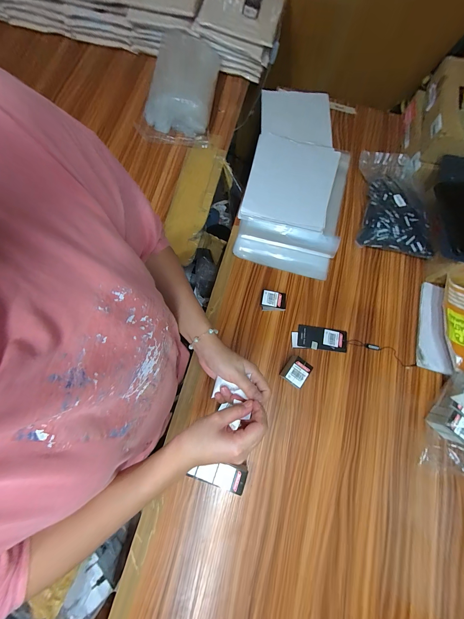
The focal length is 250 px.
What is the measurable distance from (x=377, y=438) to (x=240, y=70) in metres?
1.067

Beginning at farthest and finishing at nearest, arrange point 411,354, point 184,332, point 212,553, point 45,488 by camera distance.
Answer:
point 411,354, point 212,553, point 184,332, point 45,488

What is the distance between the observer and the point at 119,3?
68.9 cm

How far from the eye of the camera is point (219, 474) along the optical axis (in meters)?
0.436

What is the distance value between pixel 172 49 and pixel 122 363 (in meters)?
0.970

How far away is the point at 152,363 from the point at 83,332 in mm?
92

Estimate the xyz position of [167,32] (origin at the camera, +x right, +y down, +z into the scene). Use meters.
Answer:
(-0.183, -0.792, 0.709)

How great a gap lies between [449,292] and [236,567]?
704 mm

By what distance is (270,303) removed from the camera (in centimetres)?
55.1

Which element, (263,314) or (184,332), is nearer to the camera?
(184,332)

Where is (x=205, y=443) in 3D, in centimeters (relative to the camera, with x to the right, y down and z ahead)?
(-3.1, 16.0, 29.6)

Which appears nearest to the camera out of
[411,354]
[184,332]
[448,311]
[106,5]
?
[184,332]

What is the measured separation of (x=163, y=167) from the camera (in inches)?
27.66

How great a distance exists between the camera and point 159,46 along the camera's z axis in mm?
746

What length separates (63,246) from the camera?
0.613ft

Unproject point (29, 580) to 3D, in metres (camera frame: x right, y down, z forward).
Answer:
(-0.208, 0.279, 0.256)

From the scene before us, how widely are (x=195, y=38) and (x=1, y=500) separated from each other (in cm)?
105.3

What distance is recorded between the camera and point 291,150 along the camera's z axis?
720 millimetres

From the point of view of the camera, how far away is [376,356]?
0.555 metres

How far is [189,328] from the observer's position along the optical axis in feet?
1.285

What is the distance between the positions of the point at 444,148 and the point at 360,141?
0.960 feet

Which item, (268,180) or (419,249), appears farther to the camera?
(268,180)

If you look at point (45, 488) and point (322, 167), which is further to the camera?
point (322, 167)
